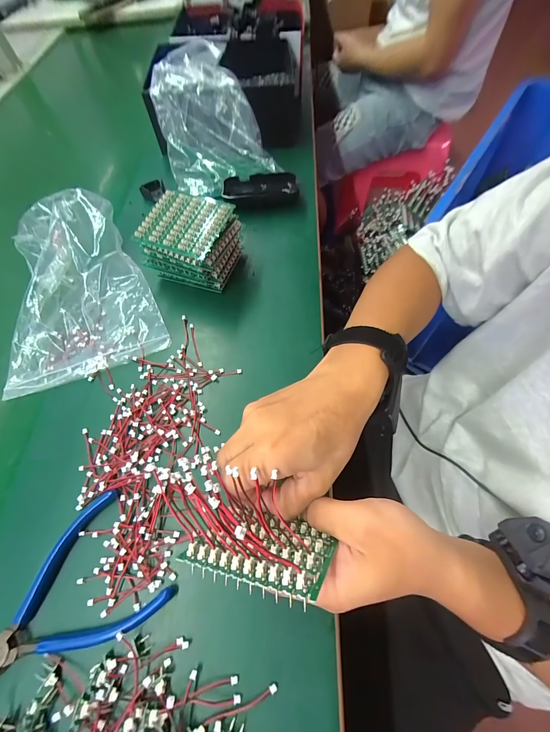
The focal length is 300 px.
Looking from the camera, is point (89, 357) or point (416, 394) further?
point (416, 394)

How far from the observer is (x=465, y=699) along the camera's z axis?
0.325 metres

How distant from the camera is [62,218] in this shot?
34.1 cm

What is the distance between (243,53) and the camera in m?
0.577

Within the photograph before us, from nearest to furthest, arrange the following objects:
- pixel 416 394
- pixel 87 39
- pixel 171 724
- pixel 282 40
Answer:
1. pixel 171 724
2. pixel 416 394
3. pixel 282 40
4. pixel 87 39

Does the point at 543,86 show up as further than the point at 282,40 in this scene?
Yes

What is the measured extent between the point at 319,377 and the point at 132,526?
0.677 ft

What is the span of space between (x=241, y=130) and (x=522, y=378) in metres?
0.501

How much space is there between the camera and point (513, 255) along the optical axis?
0.237 meters

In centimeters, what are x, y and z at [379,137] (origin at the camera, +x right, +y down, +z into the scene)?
(31.0, -67.7, 88.3)

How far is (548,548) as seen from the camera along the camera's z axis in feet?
0.645

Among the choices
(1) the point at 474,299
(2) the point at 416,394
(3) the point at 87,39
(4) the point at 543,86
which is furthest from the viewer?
(3) the point at 87,39

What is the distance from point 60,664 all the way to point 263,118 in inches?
37.51

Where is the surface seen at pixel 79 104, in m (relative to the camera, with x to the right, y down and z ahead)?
(-0.766, -1.027, 1.170)

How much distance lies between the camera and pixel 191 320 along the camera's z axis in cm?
35.6

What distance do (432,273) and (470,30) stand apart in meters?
0.924

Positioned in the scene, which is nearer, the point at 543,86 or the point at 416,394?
the point at 416,394

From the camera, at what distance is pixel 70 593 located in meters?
0.241

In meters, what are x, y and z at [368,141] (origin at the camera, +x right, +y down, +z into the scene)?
(0.278, -0.669, 0.888)

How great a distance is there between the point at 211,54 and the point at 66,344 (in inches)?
17.94

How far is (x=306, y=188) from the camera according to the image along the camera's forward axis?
571 mm

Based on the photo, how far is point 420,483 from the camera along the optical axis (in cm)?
37.6

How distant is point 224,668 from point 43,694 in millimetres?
126
